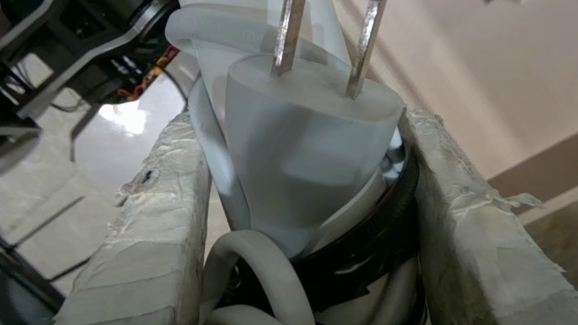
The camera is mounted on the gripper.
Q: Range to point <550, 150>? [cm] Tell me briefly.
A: From the lens, point <550, 150> is about 64.2 cm away.
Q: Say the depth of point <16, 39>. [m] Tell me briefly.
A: Measured from the camera, point <16, 39> is 0.703 m away.
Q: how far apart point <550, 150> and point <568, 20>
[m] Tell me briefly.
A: The real-world distance between point <550, 150> and point <568, 20> is approximately 0.180 m.
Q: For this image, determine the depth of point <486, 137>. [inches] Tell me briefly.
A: Point <486, 137> has a depth from the camera of 25.4 in.
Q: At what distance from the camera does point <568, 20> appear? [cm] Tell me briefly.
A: Point <568, 20> appears at a camera distance of 56.6 cm.
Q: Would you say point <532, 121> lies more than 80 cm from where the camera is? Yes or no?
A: no
